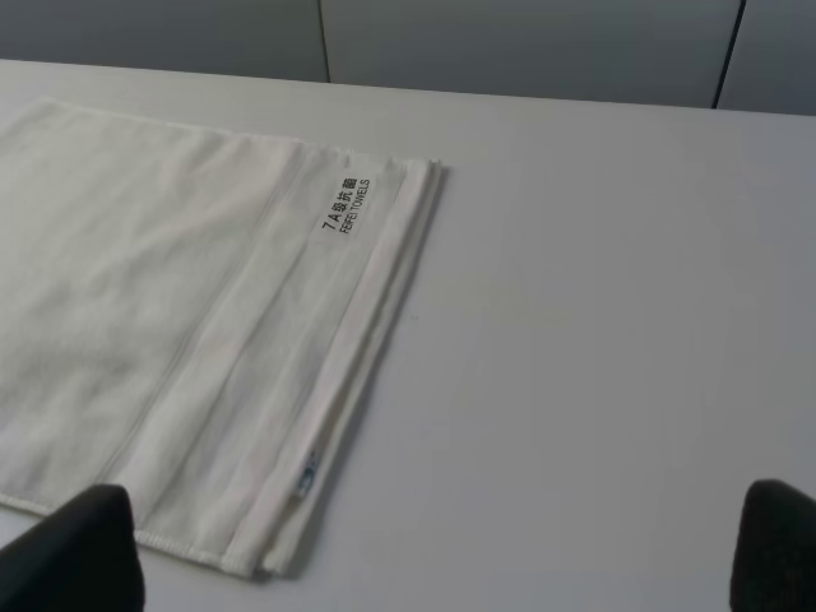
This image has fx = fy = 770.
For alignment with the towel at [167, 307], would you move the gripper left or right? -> Left.
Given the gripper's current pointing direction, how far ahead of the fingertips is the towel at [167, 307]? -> Approximately 36.5 cm.
